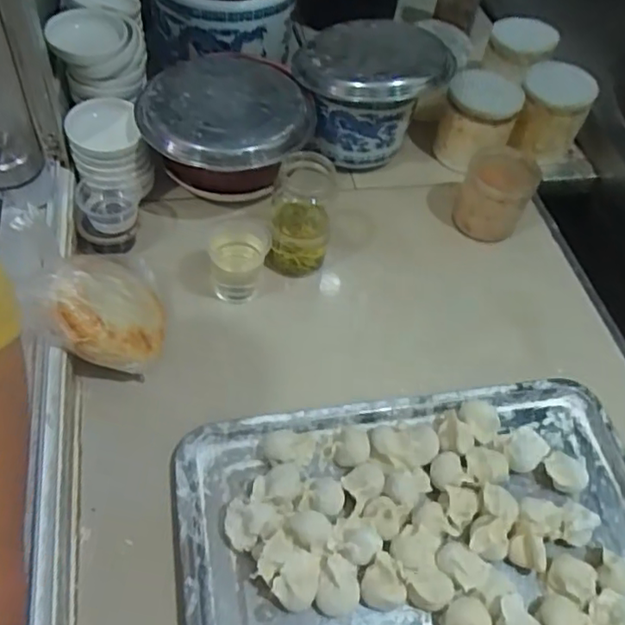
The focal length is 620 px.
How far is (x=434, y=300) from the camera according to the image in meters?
0.733

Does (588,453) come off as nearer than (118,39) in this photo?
Yes

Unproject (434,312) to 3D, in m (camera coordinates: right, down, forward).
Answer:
(0.141, 0.000, 0.725)

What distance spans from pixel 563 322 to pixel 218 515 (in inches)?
16.81

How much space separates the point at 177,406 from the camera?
2.066ft

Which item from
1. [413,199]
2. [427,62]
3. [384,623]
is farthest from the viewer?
[413,199]

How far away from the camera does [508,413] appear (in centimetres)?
64.7

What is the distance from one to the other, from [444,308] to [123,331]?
14.19 inches

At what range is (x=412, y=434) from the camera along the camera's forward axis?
0.582 metres

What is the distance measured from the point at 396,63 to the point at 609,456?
19.61 inches

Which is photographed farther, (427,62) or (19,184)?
(427,62)

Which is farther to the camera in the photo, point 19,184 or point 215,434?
point 19,184

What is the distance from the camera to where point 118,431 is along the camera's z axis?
2.046 ft

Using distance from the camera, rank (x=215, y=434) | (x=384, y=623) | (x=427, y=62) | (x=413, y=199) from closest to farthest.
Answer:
(x=384, y=623) → (x=215, y=434) → (x=427, y=62) → (x=413, y=199)

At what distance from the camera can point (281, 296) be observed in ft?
2.337

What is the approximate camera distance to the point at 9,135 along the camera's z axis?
2.092 ft

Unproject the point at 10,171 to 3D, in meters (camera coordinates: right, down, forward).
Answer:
(-0.309, -0.144, 0.628)

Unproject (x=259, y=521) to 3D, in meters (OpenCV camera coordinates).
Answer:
(-0.045, 0.177, 0.527)

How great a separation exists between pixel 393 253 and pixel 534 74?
0.324 metres

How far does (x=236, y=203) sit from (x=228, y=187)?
4.0 cm

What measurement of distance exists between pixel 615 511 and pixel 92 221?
602 millimetres

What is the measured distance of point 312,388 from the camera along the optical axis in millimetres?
672

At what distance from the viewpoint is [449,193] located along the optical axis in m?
0.849
